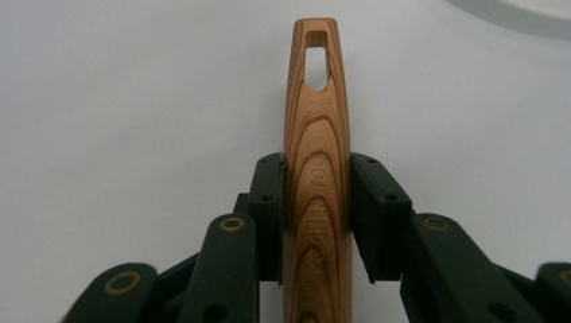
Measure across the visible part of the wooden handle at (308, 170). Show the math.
Actual size ~ 2.0 cm
Edge pixels: (286, 170), (349, 170)
Size in the image = 349 - 286 = 63 px
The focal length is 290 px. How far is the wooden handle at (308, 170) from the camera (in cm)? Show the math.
Distance = focal length * actual size / size in the image = 290 * 2.0 / 63 = 9.2 cm
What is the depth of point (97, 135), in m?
0.126
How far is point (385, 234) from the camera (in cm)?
7.3
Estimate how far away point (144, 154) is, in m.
0.124
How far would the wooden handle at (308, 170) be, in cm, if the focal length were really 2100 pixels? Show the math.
Distance = focal length * actual size / size in the image = 2100 * 2.0 / 63 = 66.7 cm
